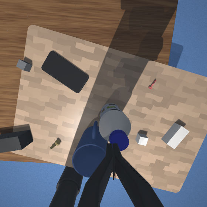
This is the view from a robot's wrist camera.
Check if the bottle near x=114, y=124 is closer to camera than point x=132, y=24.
Yes.

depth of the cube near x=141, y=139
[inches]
12.4 inches.

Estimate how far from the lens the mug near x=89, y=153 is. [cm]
32.1 centimeters.

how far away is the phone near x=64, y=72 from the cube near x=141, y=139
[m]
0.333 meters.

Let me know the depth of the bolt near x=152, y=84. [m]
0.309 meters.

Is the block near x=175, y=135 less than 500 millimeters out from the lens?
Yes.

